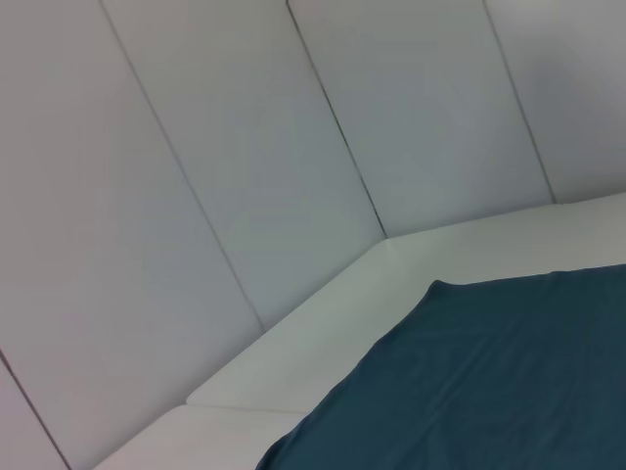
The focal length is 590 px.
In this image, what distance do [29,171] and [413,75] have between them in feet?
2.275

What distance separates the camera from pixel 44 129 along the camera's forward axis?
0.879 metres

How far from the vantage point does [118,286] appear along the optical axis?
0.925 meters

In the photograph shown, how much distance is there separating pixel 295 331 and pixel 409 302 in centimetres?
22.0

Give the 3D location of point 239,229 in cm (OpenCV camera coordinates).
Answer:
(-14.7, -1.6, 109.9)

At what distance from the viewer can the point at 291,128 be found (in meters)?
1.227

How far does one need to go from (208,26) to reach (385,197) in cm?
50.9

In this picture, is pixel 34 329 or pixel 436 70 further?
pixel 436 70

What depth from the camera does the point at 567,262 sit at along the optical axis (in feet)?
2.579

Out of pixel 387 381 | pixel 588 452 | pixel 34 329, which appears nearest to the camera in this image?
pixel 588 452

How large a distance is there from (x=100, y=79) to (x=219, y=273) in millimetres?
373

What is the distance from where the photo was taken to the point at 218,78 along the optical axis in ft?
3.660

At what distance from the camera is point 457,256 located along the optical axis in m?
1.019

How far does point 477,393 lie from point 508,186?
615 mm

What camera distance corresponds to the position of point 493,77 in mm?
1041

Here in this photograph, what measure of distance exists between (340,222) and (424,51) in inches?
15.38

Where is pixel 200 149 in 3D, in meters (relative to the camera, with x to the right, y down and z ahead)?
(-0.212, -0.159, 1.065)

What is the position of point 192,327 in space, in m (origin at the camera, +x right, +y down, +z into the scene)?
(-0.213, 0.151, 1.004)

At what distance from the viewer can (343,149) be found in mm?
1319

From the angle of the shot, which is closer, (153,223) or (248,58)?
(153,223)

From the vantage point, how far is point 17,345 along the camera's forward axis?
2.672 ft

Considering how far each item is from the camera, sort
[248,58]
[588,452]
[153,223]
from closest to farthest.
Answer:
[588,452] → [153,223] → [248,58]

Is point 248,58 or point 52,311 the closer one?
point 52,311
